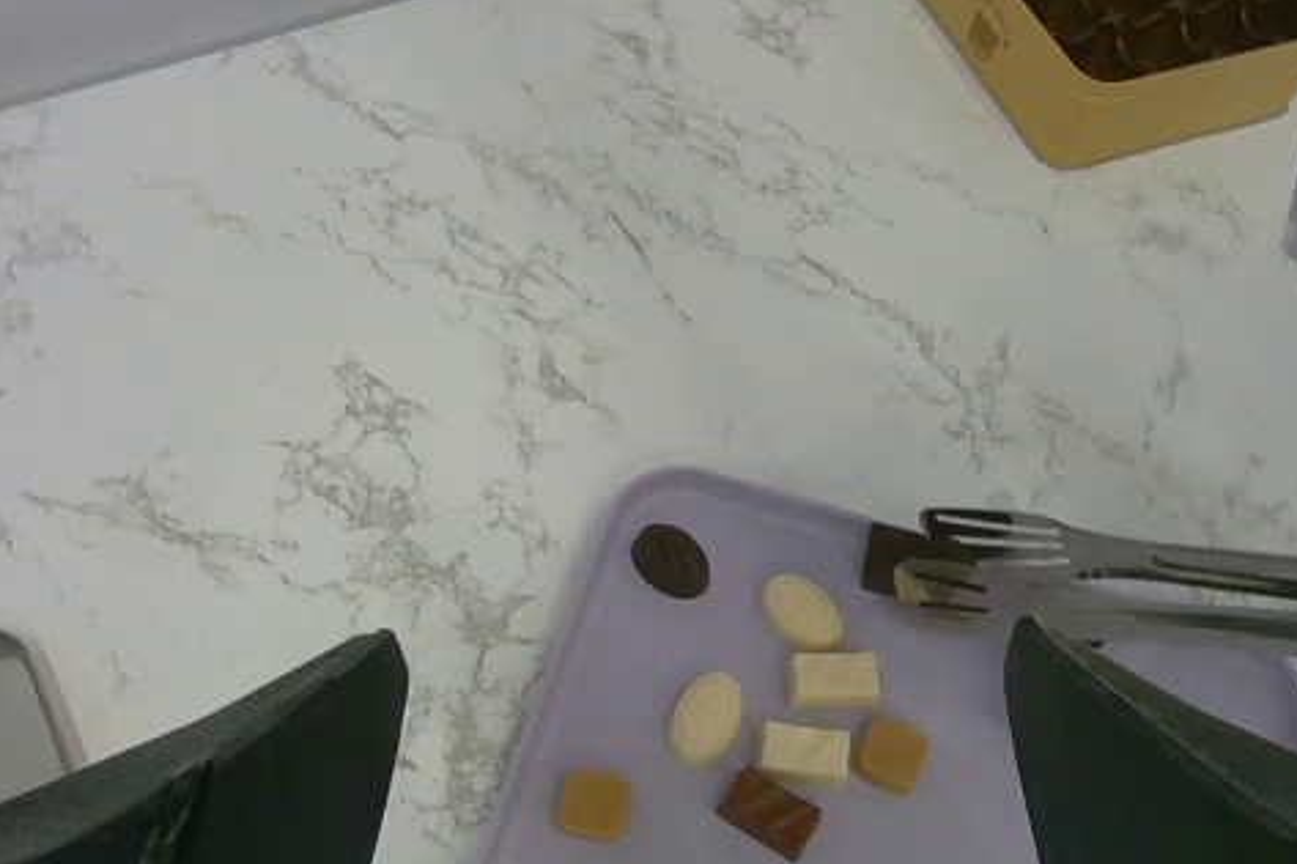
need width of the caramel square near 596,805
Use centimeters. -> 2.5 centimetres
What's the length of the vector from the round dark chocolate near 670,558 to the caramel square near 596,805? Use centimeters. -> 10.5 centimetres
